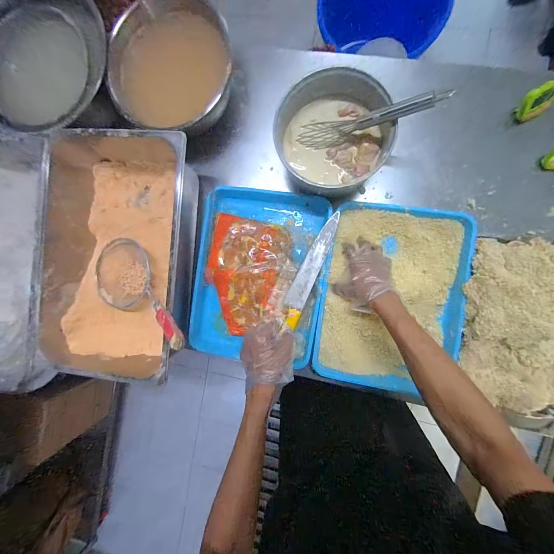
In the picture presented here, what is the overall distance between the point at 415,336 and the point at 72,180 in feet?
2.62

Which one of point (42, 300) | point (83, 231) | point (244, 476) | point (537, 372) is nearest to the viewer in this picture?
point (244, 476)

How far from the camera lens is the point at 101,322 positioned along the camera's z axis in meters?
0.63

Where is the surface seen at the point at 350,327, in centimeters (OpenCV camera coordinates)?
(17.1, 11.7, 58.1)

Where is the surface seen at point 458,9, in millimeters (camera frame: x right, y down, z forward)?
(814, -1203, 1125)

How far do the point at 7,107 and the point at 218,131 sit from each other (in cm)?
53.6

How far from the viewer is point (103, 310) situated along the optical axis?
637 millimetres

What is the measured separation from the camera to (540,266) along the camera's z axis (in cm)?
47.6

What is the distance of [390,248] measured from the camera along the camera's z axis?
1.933 ft

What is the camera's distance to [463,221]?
53.9 centimetres

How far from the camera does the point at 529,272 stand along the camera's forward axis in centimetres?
48.2

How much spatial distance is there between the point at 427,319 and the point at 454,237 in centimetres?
19.1

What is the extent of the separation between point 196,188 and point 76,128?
28.0 cm

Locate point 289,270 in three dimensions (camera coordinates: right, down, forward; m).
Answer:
(0.029, -0.015, 0.597)

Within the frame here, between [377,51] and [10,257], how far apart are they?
48.99 inches

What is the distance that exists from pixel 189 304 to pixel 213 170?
0.36 meters

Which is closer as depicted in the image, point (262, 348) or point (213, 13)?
point (262, 348)

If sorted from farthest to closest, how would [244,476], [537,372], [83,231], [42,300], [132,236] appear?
[132,236], [83,231], [42,300], [537,372], [244,476]

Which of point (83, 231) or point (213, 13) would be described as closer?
point (213, 13)

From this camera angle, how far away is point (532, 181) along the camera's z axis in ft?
2.02

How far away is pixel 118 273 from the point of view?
66.5 cm

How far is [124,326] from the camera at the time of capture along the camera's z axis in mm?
646

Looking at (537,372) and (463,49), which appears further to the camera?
(463,49)
